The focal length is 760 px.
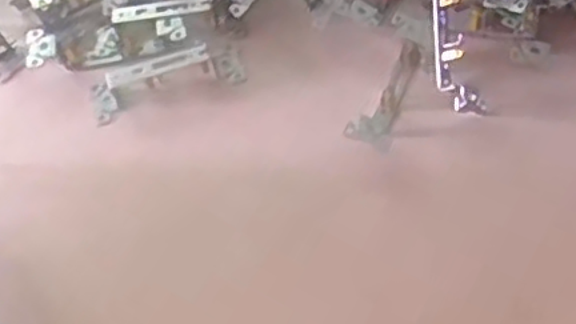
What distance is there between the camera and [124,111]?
544 mm

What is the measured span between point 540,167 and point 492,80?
0.07 meters

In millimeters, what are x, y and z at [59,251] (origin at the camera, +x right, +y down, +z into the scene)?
(-138, 54, 496)

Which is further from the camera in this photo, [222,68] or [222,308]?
[222,68]

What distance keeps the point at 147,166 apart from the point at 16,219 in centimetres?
8.4

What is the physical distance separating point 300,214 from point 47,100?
0.20 meters

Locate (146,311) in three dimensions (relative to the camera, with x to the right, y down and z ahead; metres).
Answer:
(-0.083, 0.089, 0.478)

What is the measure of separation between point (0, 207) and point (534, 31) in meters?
0.37

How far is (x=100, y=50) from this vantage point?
57.2 cm

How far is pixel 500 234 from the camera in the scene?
1.604 feet

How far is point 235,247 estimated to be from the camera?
0.50m

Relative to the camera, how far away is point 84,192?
52.0cm

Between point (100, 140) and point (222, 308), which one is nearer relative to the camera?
point (222, 308)

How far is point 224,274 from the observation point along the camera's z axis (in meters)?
0.49

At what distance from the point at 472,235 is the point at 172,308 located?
19.3 centimetres

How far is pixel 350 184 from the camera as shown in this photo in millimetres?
507

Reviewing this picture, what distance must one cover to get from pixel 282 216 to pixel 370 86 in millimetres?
110

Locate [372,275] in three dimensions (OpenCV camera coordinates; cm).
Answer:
(5.4, 7.2, 48.7)

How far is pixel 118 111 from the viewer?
54.3 cm

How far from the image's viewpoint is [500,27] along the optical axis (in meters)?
0.53

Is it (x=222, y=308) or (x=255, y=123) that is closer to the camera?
(x=222, y=308)
